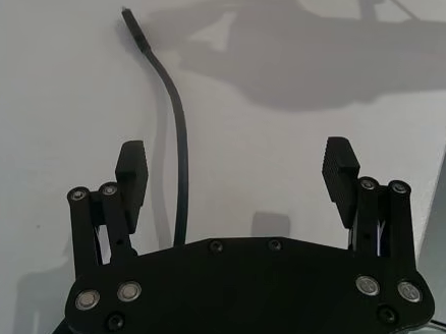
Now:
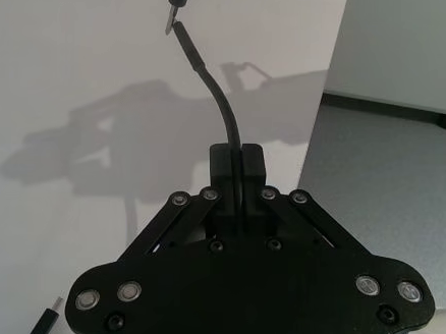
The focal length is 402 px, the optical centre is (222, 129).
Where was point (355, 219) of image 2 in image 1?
[437, 238]
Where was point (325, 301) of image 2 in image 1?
on the gripper
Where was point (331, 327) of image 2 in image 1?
on the gripper
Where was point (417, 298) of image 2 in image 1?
on the gripper
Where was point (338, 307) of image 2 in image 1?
on the gripper
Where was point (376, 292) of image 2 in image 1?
on the gripper
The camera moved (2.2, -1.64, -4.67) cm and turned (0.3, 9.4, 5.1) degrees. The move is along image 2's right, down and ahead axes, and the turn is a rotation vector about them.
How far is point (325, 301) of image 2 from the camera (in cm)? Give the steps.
Match in image 1: it moves with the camera, so can't triangulate
Estimated depth ≈ 9.9 cm
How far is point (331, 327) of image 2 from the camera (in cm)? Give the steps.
Match in image 1: it moves with the camera, so can't triangulate
Estimated depth ≈ 9.3 cm
